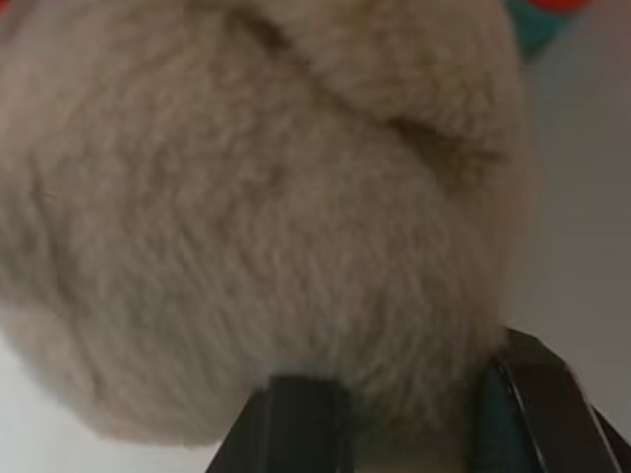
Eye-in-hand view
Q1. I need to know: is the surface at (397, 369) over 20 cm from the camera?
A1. No.

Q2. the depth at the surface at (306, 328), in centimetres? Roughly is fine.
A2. Approximately 8 cm.

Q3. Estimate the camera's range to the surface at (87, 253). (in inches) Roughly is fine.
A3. Approximately 3 in.

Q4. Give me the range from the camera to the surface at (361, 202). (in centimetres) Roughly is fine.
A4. Approximately 8 cm.

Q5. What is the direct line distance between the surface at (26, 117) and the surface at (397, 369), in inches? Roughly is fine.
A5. Approximately 2 in.

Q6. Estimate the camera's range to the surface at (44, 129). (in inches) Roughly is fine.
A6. Approximately 3 in.

